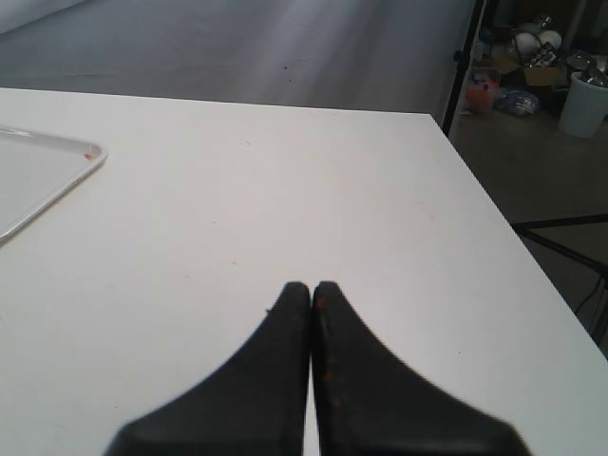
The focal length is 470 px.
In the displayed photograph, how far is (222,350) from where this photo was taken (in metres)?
0.32

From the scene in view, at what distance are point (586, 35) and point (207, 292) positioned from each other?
11.823 ft

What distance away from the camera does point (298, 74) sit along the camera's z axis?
1.23 meters

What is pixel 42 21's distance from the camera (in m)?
1.08

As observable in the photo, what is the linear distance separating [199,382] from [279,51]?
1037 millimetres

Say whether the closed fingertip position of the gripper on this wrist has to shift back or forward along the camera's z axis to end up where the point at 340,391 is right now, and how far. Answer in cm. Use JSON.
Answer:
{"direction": "back", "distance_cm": 5.3}

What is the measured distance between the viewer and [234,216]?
451 millimetres

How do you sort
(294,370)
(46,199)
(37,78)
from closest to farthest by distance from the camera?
1. (294,370)
2. (46,199)
3. (37,78)

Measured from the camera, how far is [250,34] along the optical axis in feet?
3.83

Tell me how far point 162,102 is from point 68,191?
0.25 m

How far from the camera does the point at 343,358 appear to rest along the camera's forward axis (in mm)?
79

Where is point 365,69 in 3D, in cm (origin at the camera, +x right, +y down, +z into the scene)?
(16.1, -36.6, 123.2)

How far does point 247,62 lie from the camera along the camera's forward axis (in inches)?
47.35

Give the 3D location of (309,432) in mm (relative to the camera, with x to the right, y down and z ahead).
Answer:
(3, 133, 280)

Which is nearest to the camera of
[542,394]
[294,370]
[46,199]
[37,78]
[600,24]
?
[294,370]

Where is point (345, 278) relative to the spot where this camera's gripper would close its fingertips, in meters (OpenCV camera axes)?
(0.033, 0.025, 0.272)

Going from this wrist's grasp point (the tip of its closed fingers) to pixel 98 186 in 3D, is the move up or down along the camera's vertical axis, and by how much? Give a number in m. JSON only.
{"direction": "up", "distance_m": 0.056}

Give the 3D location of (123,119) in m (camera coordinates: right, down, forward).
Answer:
(-0.232, -0.116, 0.605)

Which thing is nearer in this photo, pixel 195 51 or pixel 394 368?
pixel 394 368

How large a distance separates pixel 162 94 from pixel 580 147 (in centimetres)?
204.0

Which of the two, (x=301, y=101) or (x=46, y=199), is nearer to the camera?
(x=46, y=199)

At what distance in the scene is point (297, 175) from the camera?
20.83 inches

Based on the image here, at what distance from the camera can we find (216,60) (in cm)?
119.2

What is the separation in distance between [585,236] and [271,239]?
5.369ft

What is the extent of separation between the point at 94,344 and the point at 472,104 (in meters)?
2.66

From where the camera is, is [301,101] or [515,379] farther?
[301,101]

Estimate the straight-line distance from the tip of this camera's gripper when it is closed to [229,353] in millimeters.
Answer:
215
